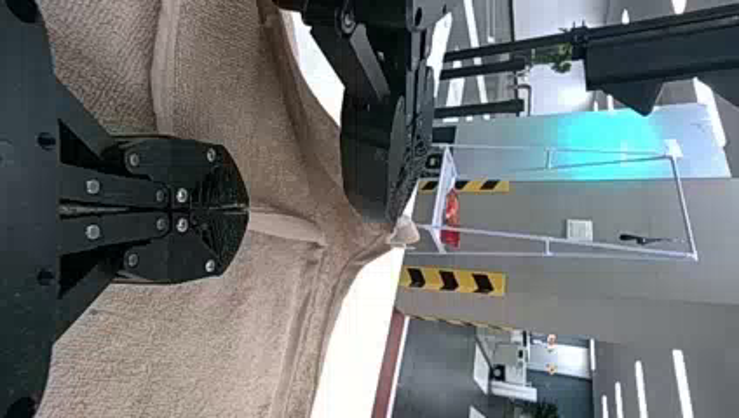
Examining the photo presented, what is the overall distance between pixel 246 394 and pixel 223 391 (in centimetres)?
2.1

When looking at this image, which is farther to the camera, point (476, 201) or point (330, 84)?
point (476, 201)

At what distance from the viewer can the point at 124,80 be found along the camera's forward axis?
0.579ft

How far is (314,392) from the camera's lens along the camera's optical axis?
31.5 centimetres

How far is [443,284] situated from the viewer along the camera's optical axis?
6.999 feet

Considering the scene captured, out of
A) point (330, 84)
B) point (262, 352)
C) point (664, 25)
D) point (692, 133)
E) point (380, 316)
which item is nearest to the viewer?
point (262, 352)

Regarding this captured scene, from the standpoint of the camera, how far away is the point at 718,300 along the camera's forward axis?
63.73 inches

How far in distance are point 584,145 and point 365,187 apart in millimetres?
2516

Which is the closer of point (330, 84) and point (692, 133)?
point (330, 84)

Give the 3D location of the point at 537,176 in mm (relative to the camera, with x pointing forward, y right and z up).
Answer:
(2274, 979, 185)

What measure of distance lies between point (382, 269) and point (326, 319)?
0.153 m

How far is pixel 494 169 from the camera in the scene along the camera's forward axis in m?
2.425

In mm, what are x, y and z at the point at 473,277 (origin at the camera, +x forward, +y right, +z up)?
(2075, 537, -386)

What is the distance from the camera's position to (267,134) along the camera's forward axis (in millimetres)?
265

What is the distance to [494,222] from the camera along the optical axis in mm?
2203

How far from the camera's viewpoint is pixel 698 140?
207.5cm

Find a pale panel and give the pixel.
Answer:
(617, 145)

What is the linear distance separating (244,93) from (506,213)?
84.19 inches

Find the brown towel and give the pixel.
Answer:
[288,138]
